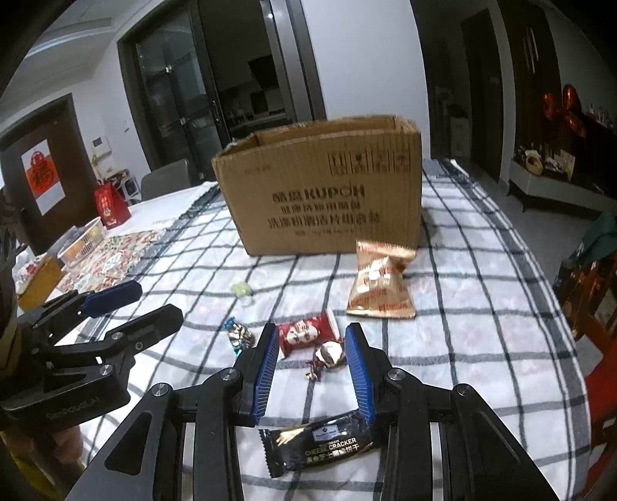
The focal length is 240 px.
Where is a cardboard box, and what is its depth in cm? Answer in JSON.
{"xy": [313, 187], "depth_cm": 24.0}
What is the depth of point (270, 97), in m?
2.962
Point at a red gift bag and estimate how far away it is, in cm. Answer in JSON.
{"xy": [112, 207], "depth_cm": 66.3}
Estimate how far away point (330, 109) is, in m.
1.121
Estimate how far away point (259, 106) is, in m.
3.100
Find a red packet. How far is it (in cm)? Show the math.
Pixel: (305, 333)
Edges: (303, 318), (311, 345)
Apparent size = √((311 - 303)² + (345 - 318)²) = 28 px
Actual size ≈ 2.5 cm
Depth = focal length · actual size / apparent size = 240 · 2.5 / 28 = 21.4 cm
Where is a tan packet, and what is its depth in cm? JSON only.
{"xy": [380, 295], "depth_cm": 21.4}
